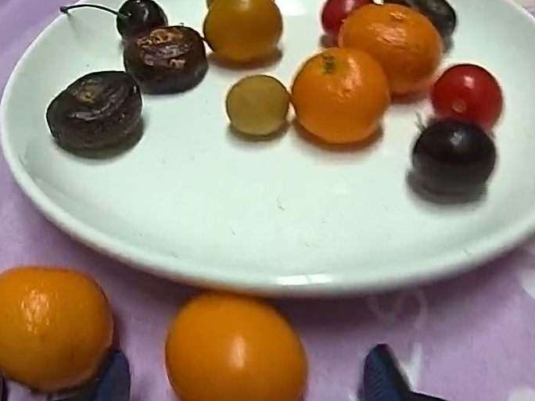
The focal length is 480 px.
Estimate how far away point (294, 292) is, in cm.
11.7
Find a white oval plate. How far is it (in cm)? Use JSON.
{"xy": [198, 205], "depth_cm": 17.1}
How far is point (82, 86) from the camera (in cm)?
18.7
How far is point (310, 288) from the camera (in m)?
0.115
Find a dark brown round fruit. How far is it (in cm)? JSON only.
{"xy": [167, 60], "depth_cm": 20.4}
